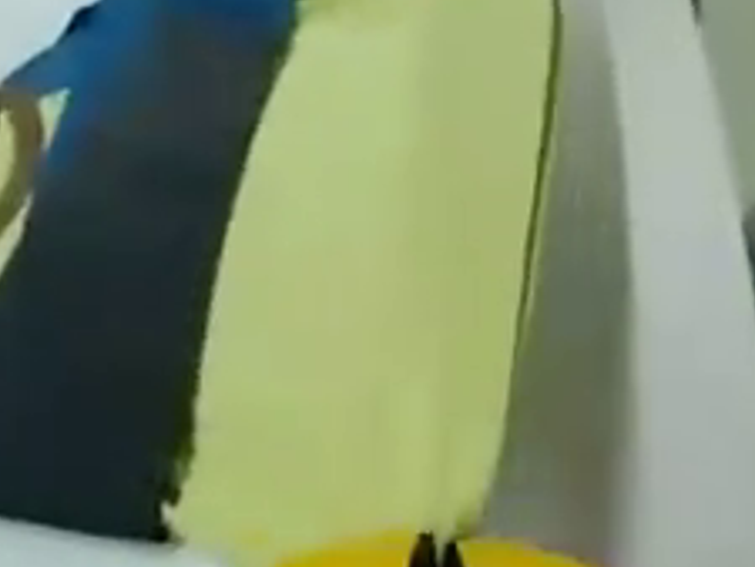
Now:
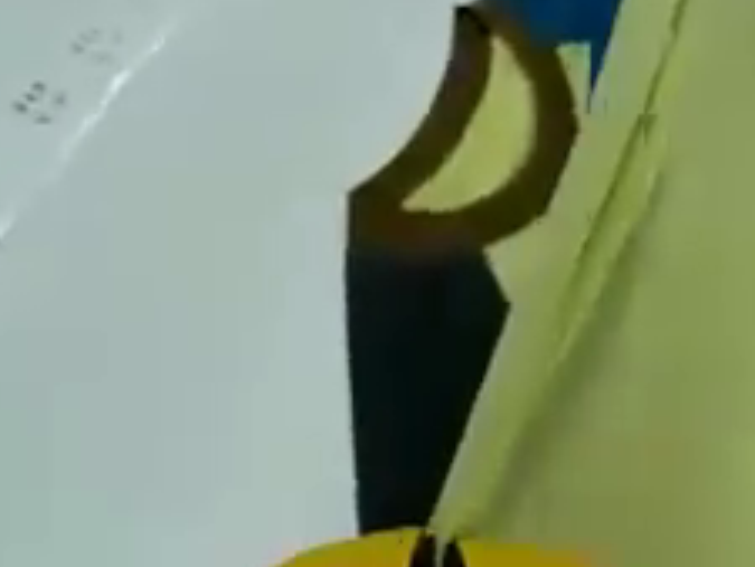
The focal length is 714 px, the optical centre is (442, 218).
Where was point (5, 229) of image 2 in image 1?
out of view
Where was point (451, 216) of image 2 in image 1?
out of view
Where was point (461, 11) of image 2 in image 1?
out of view
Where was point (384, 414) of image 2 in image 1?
out of view
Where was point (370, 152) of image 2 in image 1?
out of view
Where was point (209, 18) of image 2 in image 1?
out of view
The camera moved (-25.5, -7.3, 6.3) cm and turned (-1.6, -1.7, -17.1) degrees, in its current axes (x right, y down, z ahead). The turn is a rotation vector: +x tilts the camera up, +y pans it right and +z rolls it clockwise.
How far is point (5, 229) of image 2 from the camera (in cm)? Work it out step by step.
In image 1: out of view, so can't triangulate
Depth ≈ 23.7 cm
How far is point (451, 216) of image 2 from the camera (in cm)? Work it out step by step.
In image 1: out of view, so can't triangulate
Depth ≈ 26.6 cm
